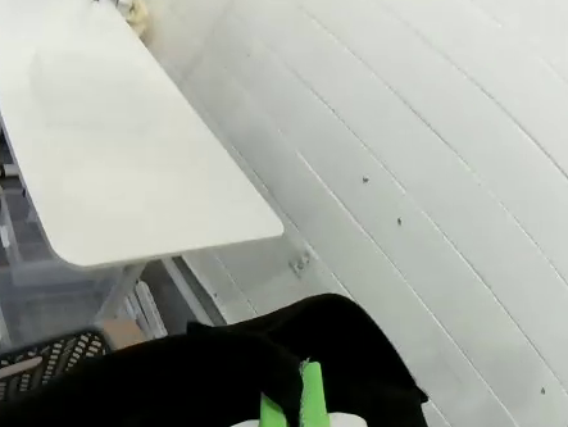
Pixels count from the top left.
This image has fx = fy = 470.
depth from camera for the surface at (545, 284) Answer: The surface at (545, 284) has a depth from the camera of 1.17 meters.
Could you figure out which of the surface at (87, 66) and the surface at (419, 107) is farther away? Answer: Of the surface at (87, 66) and the surface at (419, 107), the more distant from the viewpoint is the surface at (419, 107).
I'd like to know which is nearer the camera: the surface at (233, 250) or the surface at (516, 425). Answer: Of the surface at (233, 250) and the surface at (516, 425), the camera is closer to the surface at (516, 425).
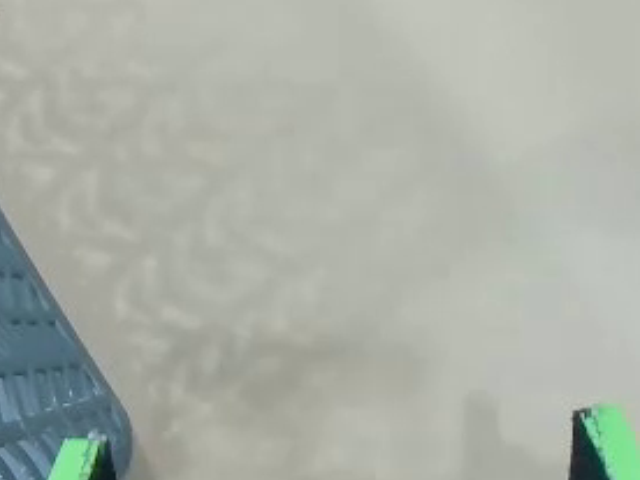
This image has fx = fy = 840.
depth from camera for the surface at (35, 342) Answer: The surface at (35, 342) has a depth from the camera of 0.23 meters.
